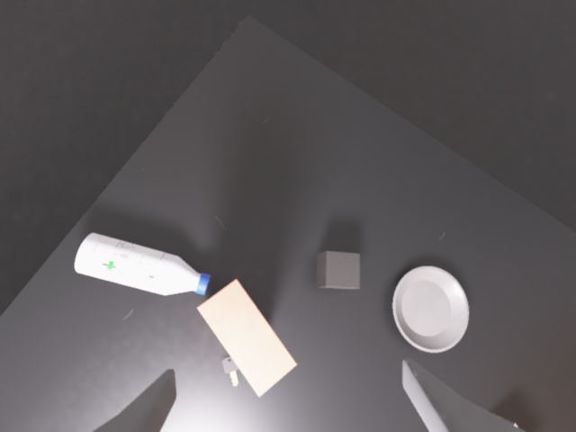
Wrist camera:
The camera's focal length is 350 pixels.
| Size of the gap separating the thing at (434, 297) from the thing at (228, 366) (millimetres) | 264 |
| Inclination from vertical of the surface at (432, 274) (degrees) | 53 |
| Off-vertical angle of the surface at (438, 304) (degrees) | 90 |
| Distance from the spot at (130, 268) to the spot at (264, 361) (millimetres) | 253 |
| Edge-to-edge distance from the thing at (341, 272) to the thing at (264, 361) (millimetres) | 111 |
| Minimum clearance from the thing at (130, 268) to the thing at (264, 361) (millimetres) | 10 |
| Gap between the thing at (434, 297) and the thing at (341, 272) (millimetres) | 75 |
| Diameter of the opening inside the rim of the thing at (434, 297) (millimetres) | 134 |
